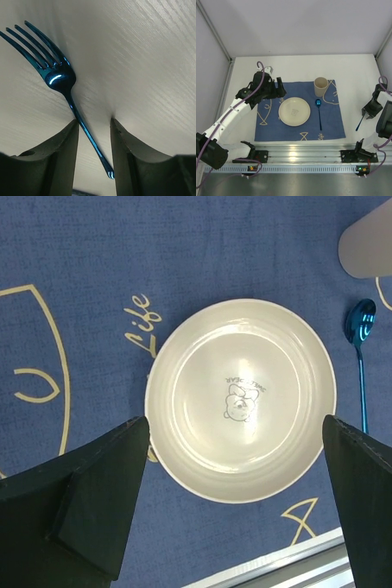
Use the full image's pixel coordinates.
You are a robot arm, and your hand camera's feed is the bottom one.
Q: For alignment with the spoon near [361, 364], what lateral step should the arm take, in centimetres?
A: right: 14.9 centimeters
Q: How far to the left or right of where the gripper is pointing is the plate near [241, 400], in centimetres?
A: right: 0.7 centimeters
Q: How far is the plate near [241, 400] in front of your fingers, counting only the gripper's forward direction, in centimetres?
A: 12.7 centimeters
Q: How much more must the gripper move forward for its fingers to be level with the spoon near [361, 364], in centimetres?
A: 19.2 centimeters
